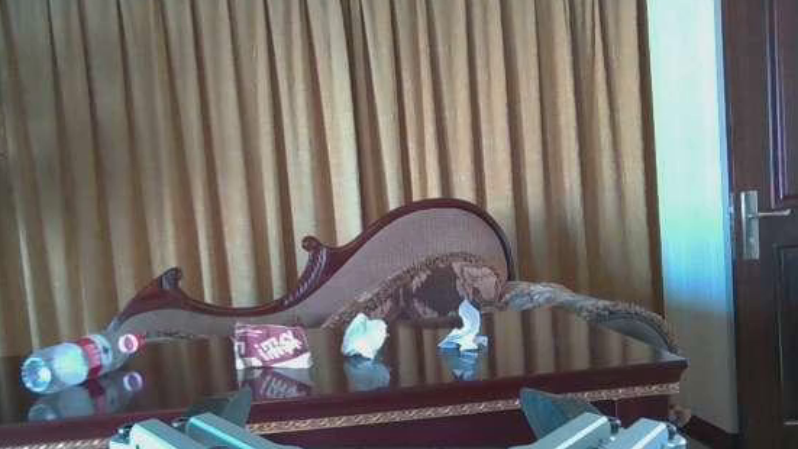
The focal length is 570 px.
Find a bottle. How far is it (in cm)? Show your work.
Pixel: (65, 365)
Edge pixels: (67, 342), (80, 381)
Size in the image = sqrt((80 - 67)^2 + (381 - 342)^2) = 41 px
True size: about 6.1 cm
Distance = focal length * true size / size in the image = 570 * 6.1 / 41 = 84.8 cm
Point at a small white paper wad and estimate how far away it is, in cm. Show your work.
Pixel: (364, 336)
Edge pixels: (345, 331), (383, 344)
Size in the image = sqrt((383 - 345)^2 + (344 - 331)^2) = 40 px
True size: about 6.0 cm
Distance = focal length * true size / size in the image = 570 * 6.0 / 40 = 85.5 cm
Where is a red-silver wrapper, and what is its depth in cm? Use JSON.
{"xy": [261, 345], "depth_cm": 82.1}
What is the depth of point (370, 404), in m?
0.684
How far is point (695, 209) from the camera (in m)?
2.215
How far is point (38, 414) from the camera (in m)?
0.700
